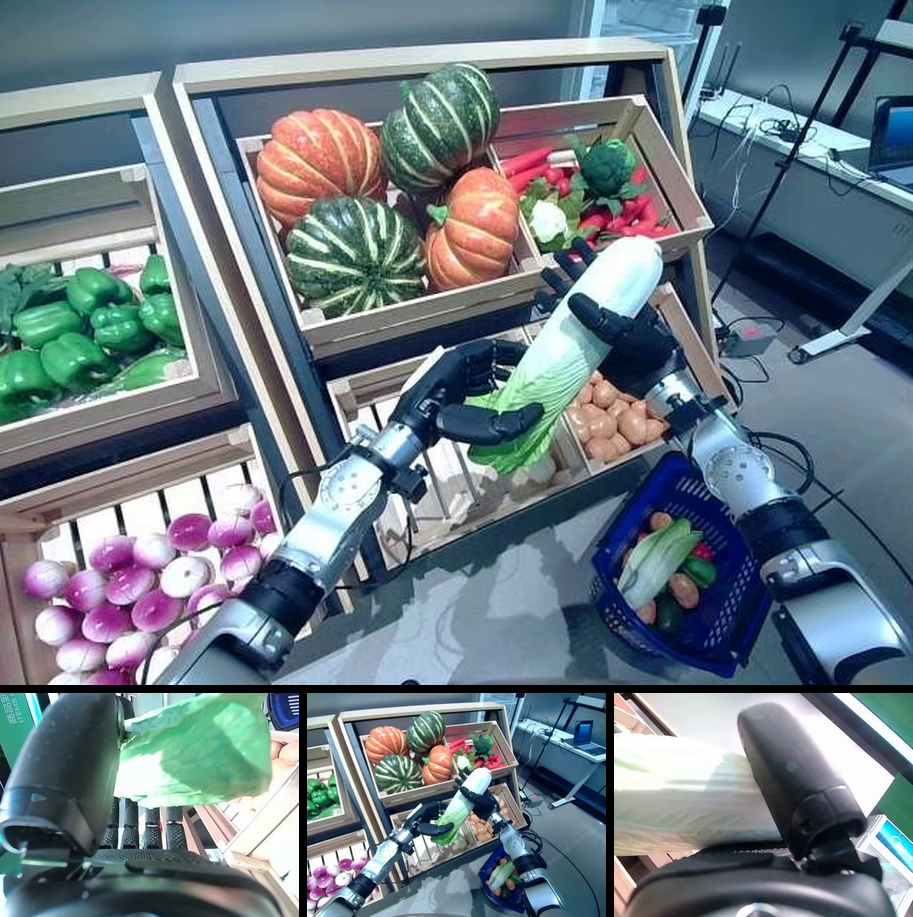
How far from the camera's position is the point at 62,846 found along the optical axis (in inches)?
1.85

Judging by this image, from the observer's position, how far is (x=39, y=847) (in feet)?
0.151

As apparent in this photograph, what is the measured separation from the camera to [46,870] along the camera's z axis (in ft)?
0.148

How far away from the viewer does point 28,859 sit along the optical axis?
0.045m

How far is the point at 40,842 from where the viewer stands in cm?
4.6

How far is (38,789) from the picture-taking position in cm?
4.1

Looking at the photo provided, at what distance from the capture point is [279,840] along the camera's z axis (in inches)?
13.75
